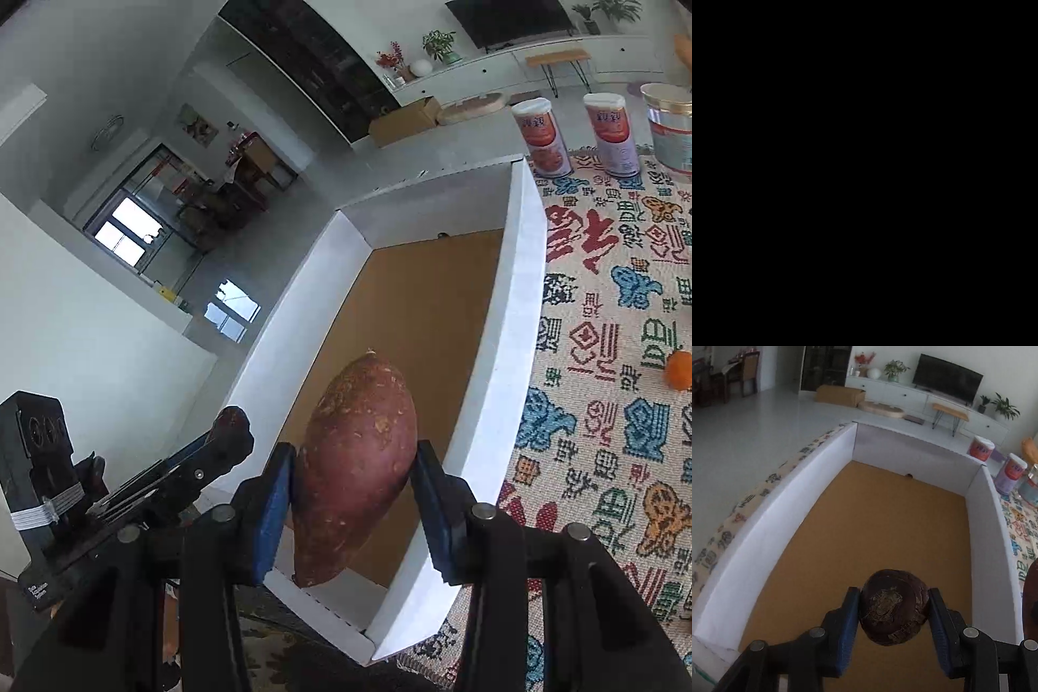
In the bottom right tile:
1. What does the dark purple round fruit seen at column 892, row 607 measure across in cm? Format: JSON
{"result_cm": 3.6}
